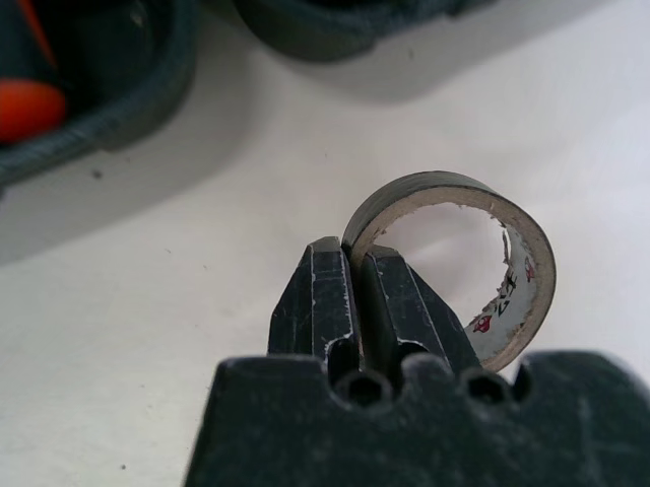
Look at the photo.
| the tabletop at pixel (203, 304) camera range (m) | 0.12 |
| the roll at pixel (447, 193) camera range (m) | 0.09 |
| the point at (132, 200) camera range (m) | 0.12 |
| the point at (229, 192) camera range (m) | 0.12 |
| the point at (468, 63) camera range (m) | 0.14 |
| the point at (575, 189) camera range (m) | 0.15 |
